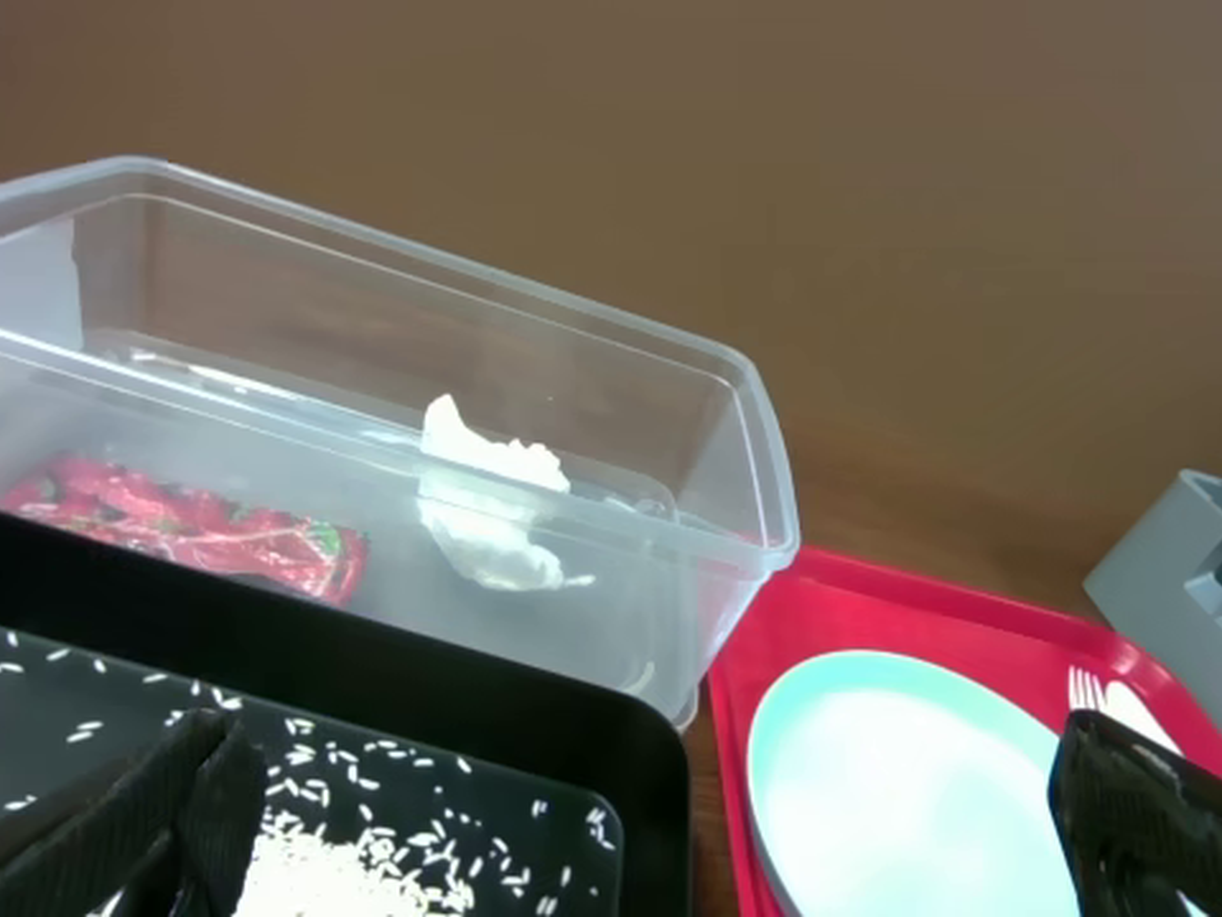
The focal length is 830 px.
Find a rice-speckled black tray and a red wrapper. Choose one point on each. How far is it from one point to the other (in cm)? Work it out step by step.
Rice-speckled black tray: at (36, 640), depth ≈ 27.2 cm
Red wrapper: at (276, 548), depth ≈ 32.1 cm
Gap across the image ≈ 6.3 cm
Depth gap = 32.1 - 27.2 = 4.9 cm
Straight-line distance = √(gap across the image² + depth gap²) = √(6.3² + 4.9²) = 8.0 cm
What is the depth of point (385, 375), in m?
0.429
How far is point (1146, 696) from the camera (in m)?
0.474
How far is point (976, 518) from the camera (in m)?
0.617
